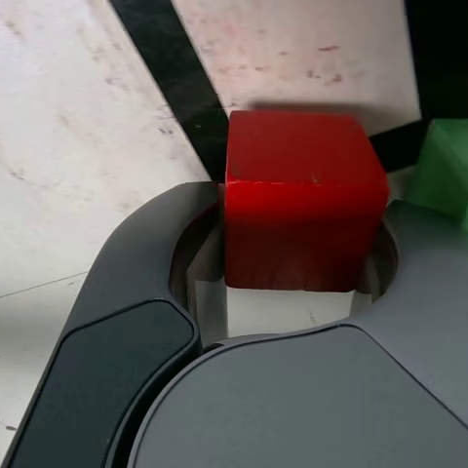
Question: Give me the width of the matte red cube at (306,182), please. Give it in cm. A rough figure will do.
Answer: I'd put it at 4 cm.

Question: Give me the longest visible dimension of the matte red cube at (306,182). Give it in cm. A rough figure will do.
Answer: Probably 5 cm.

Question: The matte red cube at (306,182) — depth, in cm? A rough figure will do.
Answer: 9 cm from the camera.

